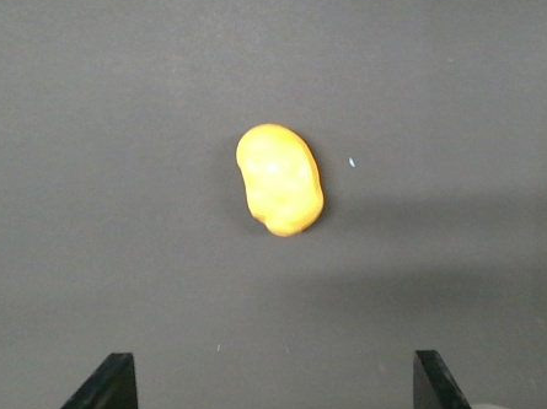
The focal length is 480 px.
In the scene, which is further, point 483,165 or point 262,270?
point 262,270

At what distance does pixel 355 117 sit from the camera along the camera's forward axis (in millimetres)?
406

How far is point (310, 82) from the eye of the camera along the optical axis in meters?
0.405

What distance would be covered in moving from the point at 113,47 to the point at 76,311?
0.248m

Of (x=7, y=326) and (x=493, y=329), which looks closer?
(x=493, y=329)

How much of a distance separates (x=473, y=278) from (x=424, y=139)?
136 mm

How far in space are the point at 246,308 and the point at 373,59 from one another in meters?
0.252

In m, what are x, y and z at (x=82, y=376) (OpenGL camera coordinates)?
(-0.187, -0.170, -0.481)

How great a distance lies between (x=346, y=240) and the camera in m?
0.428

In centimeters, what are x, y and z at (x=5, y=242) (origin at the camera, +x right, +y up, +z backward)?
(-25.0, -3.6, -46.1)

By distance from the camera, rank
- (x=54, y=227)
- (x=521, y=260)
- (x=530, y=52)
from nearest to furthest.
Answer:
(x=530, y=52)
(x=521, y=260)
(x=54, y=227)

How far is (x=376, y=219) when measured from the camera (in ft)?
1.384

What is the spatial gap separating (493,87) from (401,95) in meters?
0.078

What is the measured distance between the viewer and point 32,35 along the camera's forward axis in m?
0.421

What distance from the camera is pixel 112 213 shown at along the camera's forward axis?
1.460 ft

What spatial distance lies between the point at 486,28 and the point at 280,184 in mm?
214

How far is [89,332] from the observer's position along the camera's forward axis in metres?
0.471

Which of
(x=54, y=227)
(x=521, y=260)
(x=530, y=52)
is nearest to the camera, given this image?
(x=530, y=52)

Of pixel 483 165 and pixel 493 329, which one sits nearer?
pixel 483 165

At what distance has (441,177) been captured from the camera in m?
0.409

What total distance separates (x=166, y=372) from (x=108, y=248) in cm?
13.4

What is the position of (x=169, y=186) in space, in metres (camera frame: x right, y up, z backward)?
(-0.093, 0.017, -0.435)

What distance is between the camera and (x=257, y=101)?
41.2 cm
